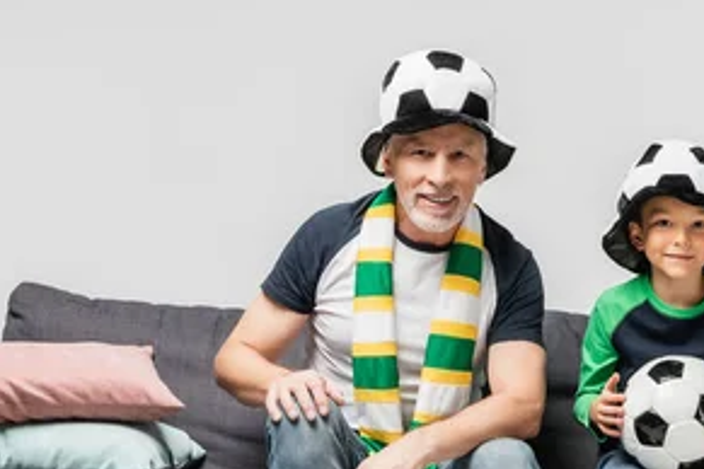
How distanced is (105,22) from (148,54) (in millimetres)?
166

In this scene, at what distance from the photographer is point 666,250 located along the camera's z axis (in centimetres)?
378

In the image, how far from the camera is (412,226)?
3.88 metres

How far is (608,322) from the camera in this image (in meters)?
3.88

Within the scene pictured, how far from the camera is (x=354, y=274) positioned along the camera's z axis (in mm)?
3880

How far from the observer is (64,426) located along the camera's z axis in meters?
3.96

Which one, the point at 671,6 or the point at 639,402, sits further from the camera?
the point at 671,6

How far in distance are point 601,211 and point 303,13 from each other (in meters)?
1.09

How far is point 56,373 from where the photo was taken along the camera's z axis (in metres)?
4.00

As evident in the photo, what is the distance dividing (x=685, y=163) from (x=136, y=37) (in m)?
2.79

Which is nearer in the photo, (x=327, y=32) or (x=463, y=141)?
(x=463, y=141)

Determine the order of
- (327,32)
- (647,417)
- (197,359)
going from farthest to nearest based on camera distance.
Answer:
(327,32), (197,359), (647,417)

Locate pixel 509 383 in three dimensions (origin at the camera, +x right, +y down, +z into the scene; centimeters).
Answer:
(28, 27, 375)

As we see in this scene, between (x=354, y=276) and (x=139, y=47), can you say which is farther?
(x=139, y=47)

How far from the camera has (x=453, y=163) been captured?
3.78 meters

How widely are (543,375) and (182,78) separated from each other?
2645 millimetres

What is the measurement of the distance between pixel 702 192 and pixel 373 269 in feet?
2.01

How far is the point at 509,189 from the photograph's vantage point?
5877 mm

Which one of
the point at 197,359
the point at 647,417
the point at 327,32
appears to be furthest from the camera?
the point at 327,32

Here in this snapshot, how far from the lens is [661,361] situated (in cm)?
372

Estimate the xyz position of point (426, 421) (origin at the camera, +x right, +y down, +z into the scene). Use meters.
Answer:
(0.13, 0.34, 3.75)

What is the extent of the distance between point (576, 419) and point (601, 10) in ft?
7.65

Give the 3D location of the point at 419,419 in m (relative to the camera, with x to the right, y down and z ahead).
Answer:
(0.12, 0.33, 3.75)
